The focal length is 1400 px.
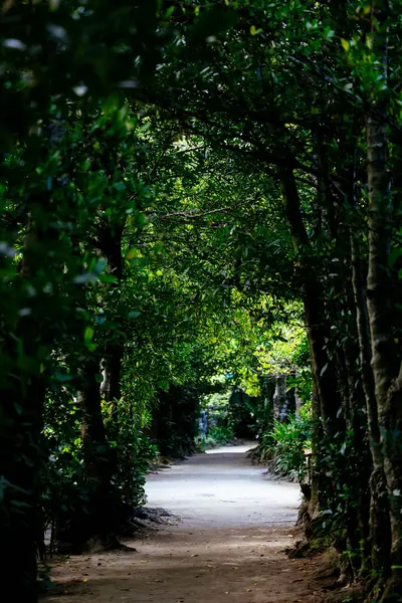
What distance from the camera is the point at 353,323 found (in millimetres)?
13164

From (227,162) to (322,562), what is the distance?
9.06 meters

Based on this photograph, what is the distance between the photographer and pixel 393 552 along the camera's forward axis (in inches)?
412

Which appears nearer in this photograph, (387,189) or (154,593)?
(387,189)

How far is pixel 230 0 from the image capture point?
1105cm

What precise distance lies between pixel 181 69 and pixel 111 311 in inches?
138

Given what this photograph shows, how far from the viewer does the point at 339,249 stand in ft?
41.1

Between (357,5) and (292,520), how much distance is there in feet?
65.1

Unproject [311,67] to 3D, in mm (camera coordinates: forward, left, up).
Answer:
(11359, -891, 1892)

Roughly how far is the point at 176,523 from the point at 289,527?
274cm

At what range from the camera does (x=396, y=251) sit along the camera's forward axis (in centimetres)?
976

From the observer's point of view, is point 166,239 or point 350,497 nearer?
point 350,497

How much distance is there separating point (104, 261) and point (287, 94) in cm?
645

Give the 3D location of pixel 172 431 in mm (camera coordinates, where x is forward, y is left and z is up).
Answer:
(78000, 1593, -7236)

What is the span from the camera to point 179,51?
4.14 m

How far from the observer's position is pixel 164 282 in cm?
2527

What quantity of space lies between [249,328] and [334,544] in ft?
48.1

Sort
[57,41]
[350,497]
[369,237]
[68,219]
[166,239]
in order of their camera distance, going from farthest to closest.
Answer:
[166,239] → [350,497] → [369,237] → [68,219] → [57,41]

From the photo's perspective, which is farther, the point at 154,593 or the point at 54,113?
the point at 154,593

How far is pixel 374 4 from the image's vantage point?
10.0 m

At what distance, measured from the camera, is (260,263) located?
15.3 metres

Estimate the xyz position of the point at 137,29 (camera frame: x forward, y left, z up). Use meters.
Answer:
(3.07, 0.14, 0.60)

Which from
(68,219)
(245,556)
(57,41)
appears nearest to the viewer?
(57,41)
